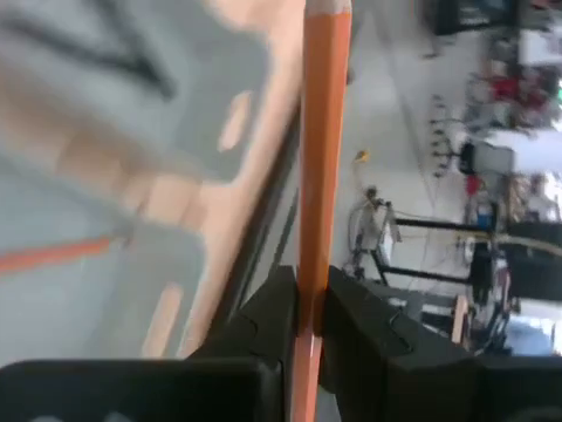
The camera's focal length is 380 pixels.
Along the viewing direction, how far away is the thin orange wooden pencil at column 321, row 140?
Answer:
About 73 mm.
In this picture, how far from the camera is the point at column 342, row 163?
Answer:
About 2898 mm.
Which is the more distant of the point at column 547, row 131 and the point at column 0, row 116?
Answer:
The point at column 547, row 131.
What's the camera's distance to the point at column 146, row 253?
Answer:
About 302 mm.
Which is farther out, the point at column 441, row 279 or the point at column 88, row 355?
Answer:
The point at column 441, row 279.
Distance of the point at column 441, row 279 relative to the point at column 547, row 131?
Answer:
About 3479 mm.
